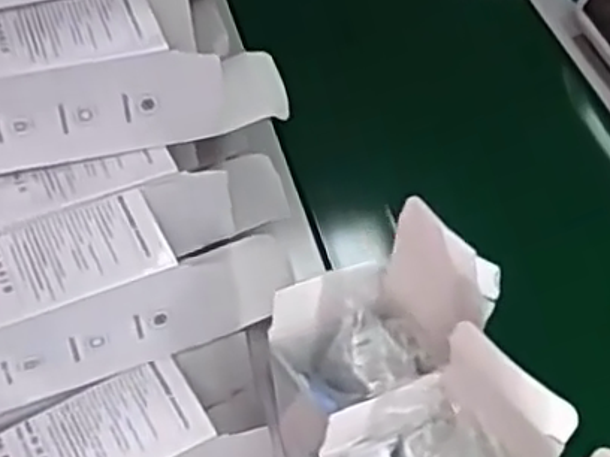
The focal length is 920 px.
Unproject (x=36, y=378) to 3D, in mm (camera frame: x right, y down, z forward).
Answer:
(-160, 90, 562)

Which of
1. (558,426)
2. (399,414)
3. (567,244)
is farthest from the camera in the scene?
(567,244)

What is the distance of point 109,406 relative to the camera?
57.7cm

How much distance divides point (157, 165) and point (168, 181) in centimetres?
1.9

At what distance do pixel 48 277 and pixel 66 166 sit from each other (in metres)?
0.089

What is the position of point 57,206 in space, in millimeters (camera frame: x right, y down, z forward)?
(-155, -14, 589)

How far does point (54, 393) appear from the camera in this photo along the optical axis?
0.575m

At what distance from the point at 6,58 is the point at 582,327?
1.878 ft

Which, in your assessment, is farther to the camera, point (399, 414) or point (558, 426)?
point (399, 414)

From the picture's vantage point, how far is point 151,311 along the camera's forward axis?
570 mm

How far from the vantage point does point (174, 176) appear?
61.4 cm

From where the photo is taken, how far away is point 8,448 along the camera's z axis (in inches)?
22.00

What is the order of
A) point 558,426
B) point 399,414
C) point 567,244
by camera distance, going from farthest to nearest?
1. point 567,244
2. point 399,414
3. point 558,426

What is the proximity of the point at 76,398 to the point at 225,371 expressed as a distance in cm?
10.4

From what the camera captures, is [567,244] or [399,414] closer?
[399,414]

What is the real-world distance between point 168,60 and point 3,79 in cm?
9.9

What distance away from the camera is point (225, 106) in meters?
0.617

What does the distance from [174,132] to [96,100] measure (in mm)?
55

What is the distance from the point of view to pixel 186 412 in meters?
0.577

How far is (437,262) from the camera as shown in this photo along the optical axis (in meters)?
0.441

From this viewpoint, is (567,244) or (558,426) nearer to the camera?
(558,426)

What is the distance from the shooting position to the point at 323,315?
48.9 centimetres

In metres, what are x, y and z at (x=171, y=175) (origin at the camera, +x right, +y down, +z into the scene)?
(-0.088, -0.035, 0.614)
